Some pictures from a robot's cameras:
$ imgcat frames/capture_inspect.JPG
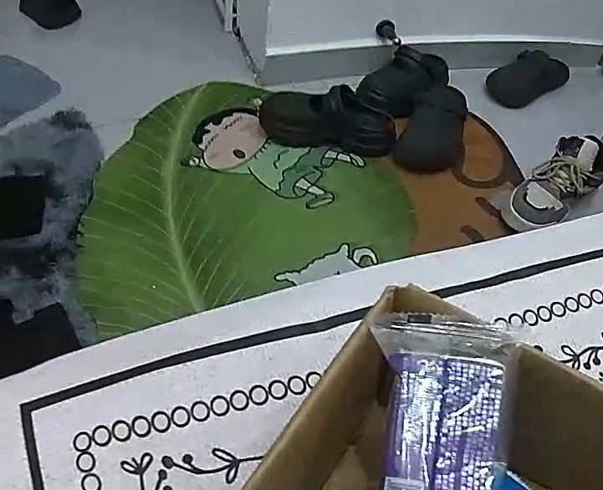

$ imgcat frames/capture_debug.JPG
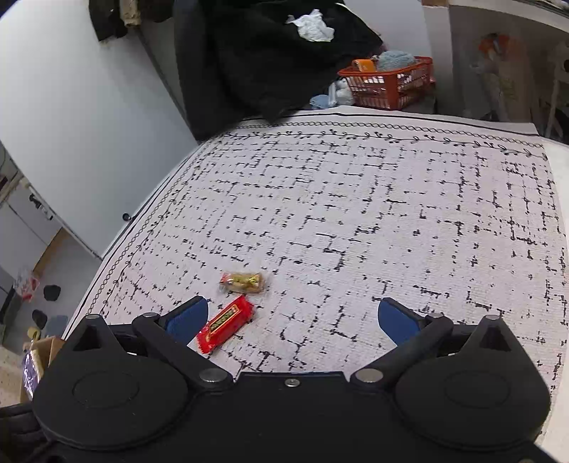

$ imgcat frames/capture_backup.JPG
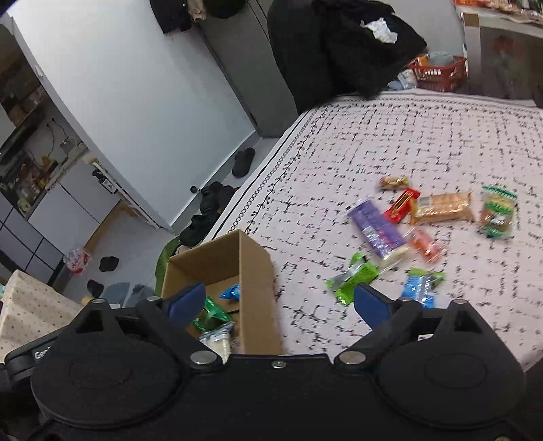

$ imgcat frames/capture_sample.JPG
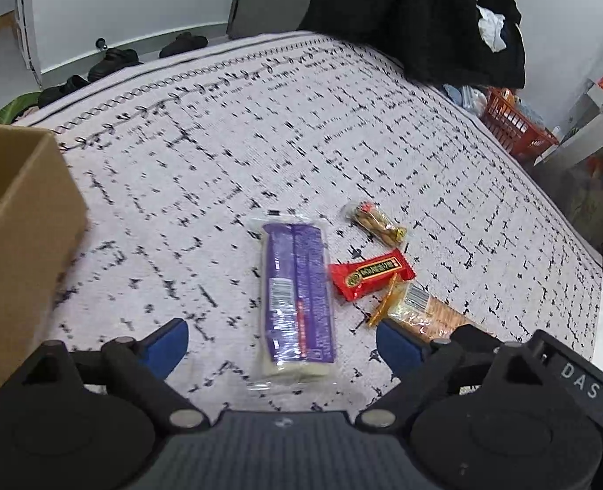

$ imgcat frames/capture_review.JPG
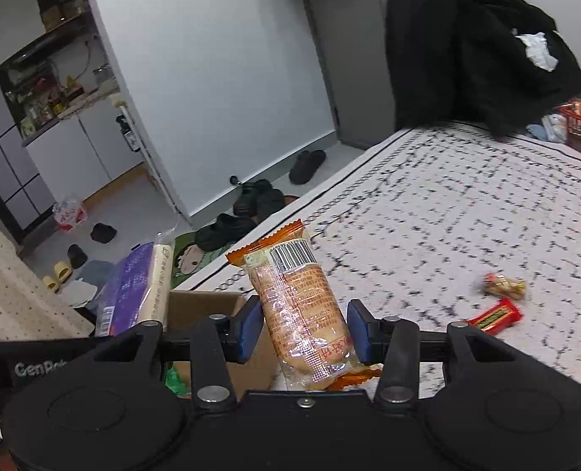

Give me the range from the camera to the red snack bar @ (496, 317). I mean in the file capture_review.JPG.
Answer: I'd estimate 0.235 m.
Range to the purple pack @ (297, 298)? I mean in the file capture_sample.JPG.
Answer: That's 0.203 m.
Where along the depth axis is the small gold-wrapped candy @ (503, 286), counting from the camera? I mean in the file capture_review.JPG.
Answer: Maybe 0.256 m.
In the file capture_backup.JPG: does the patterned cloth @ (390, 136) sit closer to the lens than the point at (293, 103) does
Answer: yes
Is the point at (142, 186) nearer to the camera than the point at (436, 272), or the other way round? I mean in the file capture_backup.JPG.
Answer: The nearer one is the point at (436, 272).
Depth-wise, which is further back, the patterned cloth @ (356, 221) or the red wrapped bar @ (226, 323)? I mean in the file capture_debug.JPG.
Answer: I'd go with the patterned cloth.
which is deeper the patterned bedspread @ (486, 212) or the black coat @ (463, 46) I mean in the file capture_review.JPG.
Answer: The black coat is further.
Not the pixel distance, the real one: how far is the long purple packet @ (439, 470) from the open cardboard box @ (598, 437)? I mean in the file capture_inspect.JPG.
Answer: It's about 0.082 m.
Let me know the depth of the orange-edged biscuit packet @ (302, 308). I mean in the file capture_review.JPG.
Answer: The depth is 0.121 m.
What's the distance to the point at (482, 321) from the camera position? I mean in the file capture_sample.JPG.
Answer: It's roughly 0.256 m from the lens.
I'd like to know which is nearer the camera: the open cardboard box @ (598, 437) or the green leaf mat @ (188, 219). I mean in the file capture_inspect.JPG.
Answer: Looks like the open cardboard box.
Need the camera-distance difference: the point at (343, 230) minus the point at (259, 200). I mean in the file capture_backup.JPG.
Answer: That's about -0.135 m.
